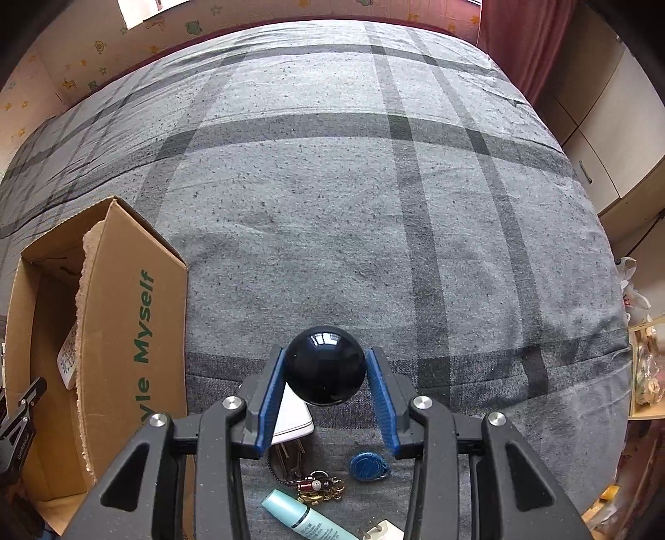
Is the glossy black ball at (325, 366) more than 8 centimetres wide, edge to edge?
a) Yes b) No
b
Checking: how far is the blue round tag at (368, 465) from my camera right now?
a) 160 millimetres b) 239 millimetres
a
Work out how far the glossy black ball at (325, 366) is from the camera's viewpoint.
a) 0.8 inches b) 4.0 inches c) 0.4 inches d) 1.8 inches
b
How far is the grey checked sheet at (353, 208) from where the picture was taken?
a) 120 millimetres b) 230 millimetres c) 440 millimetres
b
